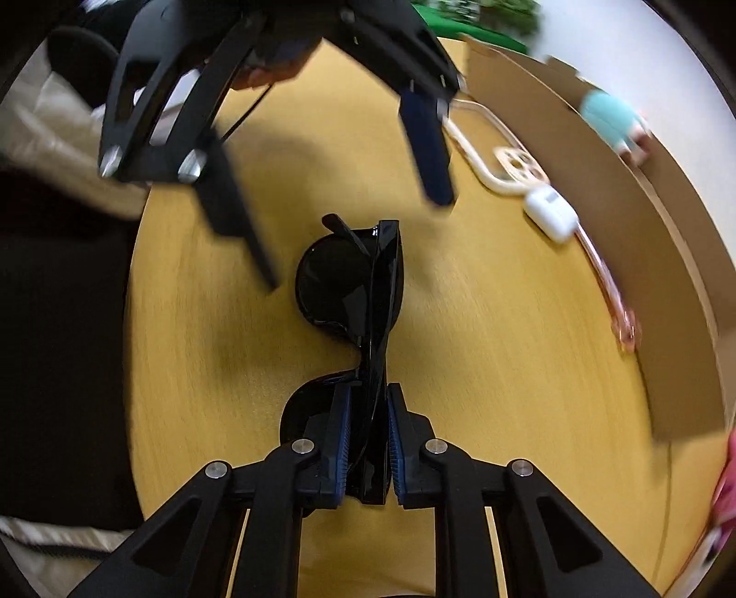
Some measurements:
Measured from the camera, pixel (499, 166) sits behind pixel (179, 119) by 15 centimetres.
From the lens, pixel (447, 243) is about 16 centimetres away.
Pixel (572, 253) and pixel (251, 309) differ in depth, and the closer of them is pixel (251, 309).
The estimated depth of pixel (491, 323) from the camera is 14 centimetres.
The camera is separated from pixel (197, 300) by 14 centimetres.
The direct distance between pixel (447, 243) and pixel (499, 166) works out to 11 centimetres.
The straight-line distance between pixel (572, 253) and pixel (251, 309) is 22 centimetres.
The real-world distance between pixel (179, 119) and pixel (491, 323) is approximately 16 centimetres.
